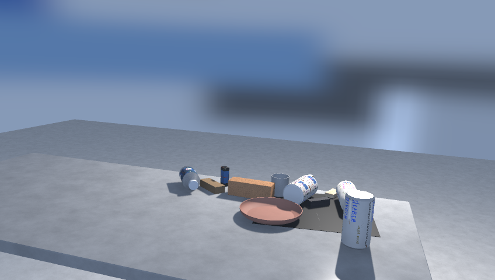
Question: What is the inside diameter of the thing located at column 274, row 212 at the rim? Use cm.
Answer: 17 cm

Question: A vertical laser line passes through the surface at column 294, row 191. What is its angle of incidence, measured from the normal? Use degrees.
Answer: 90 degrees

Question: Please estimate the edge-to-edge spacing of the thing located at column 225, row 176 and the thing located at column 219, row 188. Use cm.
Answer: 3 cm

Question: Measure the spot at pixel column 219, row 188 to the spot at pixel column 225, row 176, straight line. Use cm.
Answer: 7 cm

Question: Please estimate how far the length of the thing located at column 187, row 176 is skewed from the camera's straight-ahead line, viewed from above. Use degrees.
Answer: 18 degrees

